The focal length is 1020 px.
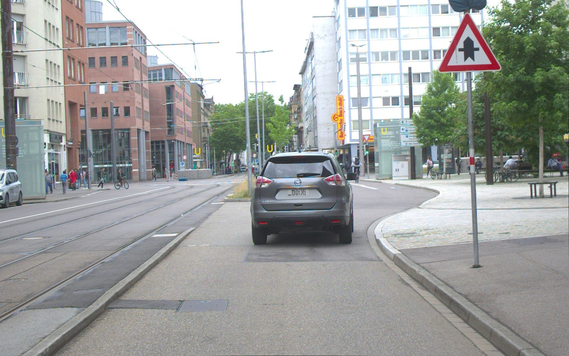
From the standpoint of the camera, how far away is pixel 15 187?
4576 cm

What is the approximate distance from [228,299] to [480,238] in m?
7.02

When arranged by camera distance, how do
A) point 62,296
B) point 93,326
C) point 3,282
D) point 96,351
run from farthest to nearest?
point 3,282, point 62,296, point 93,326, point 96,351

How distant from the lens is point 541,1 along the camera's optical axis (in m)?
31.9

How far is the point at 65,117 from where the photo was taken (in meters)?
79.4

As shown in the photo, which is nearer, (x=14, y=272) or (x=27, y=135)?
(x=14, y=272)

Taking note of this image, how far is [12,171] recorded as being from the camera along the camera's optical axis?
46.9 meters

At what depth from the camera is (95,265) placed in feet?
50.7

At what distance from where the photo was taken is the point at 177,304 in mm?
11190

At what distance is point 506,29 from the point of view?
3207 cm

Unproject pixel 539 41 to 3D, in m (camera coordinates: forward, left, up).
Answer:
(30.96, -7.84, 4.00)

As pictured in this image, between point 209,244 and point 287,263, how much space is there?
13.0 ft

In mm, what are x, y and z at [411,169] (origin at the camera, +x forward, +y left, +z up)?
(74315, -9455, 376)

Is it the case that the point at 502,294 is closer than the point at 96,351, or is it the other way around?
the point at 96,351

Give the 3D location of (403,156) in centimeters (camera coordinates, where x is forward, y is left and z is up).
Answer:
(7705, -914, 133)

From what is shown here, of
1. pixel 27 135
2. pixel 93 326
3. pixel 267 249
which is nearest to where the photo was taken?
pixel 93 326

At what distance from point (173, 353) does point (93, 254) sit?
914cm

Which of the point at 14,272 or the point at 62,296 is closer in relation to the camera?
the point at 62,296

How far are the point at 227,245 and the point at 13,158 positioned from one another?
3985 centimetres

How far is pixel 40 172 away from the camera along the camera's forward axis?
57.4 metres

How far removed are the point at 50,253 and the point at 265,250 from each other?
12.3 feet

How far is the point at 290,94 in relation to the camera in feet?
230

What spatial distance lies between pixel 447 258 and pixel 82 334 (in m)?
6.91
